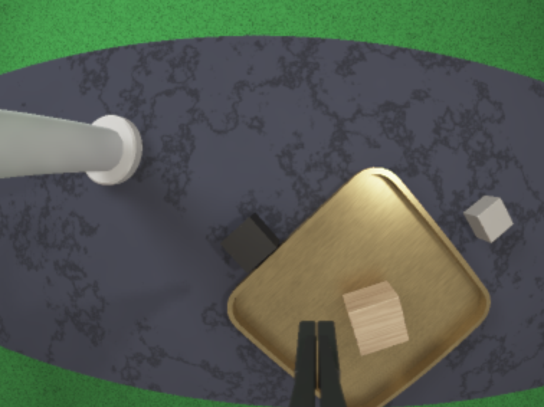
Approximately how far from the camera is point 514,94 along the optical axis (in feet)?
1.152

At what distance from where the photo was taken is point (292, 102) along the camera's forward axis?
383 millimetres

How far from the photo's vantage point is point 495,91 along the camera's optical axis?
354 mm

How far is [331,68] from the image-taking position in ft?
1.231

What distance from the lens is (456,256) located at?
35.6cm

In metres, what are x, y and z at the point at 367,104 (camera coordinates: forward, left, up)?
(0.375, -0.112, 0.121)

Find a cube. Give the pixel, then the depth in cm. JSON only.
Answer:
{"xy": [251, 242], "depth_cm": 35.6}

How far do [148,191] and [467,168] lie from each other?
40.7 centimetres

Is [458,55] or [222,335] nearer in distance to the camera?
[222,335]

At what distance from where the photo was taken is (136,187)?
411mm

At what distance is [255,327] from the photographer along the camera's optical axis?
0.408 m

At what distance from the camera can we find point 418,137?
1.220 feet

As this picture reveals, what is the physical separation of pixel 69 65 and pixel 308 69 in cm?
35.1

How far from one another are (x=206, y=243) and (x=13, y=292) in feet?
1.299

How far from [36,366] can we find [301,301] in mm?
1782

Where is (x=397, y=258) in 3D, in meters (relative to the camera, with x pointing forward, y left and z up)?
(0.383, -0.154, -0.067)

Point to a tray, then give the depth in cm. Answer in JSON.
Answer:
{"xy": [353, 262], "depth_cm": 38.9}
